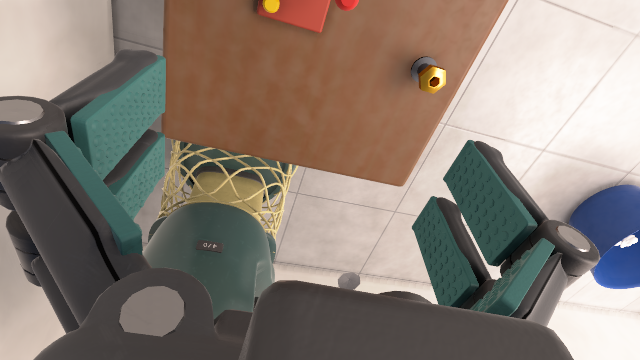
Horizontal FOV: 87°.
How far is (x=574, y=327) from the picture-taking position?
8.450ft

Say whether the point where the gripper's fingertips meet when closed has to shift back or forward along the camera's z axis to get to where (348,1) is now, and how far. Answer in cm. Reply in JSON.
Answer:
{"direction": "forward", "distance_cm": 28.9}

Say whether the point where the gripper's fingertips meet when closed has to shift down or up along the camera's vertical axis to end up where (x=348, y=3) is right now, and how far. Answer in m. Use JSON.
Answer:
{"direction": "up", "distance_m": 0.214}

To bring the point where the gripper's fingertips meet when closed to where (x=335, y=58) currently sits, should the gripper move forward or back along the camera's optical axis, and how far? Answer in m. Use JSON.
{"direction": "forward", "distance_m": 0.521}

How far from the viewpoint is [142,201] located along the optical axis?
121 millimetres

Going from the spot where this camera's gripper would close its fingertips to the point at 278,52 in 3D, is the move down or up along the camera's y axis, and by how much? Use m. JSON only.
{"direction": "up", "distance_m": 0.234}

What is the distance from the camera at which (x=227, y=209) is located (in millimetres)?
938

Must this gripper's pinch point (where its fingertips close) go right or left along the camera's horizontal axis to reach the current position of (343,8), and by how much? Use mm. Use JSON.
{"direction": "right", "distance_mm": 34}

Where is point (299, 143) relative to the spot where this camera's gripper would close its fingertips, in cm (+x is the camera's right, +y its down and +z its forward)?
(-4.3, -7.4, 63.3)

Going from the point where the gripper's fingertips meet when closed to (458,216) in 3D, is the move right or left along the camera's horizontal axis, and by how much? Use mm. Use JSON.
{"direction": "right", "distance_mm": 62}

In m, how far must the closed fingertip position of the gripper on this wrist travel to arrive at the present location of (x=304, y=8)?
0.539

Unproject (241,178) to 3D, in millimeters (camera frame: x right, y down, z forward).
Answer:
(-340, -7, 1458)

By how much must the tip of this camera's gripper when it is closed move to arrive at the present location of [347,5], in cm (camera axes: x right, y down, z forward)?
(3.9, -21.2, 29.1)

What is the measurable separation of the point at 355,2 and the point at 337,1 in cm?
2.3

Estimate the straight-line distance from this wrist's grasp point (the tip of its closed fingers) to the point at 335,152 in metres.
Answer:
0.658

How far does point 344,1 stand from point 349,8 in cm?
1.3

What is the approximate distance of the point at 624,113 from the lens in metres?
1.684

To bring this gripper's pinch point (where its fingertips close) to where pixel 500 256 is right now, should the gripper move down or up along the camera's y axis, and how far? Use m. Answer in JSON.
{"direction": "down", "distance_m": 0.033}

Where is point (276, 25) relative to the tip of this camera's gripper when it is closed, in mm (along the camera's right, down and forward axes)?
(-76, -273, 479)
